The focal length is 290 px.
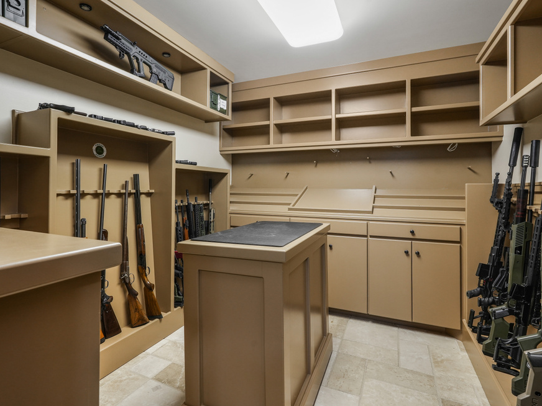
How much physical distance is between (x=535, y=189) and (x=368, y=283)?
140 centimetres

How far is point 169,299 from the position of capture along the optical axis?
93.7 inches

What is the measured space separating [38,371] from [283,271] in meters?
0.90

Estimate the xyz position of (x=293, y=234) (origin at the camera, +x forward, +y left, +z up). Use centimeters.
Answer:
(157, -12, -17)

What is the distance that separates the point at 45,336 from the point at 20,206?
170 centimetres

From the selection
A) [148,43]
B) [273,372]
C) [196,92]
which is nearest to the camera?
[273,372]

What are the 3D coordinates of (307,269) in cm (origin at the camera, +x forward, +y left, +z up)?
(159, -20, -36)

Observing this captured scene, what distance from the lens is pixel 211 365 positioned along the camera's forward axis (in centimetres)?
134

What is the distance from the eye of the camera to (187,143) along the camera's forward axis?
120 inches

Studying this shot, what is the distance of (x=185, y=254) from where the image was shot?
136cm

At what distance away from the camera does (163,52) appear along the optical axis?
2518mm

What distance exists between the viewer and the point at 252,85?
138 inches

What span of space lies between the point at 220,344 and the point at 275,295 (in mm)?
380

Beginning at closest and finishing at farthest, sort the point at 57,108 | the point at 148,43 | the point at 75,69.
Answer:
1. the point at 57,108
2. the point at 75,69
3. the point at 148,43

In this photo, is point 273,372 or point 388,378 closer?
point 273,372

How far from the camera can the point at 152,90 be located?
2.25 m

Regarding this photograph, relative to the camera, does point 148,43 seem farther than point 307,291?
Yes

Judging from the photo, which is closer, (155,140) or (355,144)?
(155,140)

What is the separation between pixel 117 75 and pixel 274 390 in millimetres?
2115

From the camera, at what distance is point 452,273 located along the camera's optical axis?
2496 mm

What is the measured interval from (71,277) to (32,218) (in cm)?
163

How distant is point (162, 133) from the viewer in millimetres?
2284

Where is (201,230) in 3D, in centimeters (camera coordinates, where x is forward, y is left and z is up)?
(294, 71, -28)
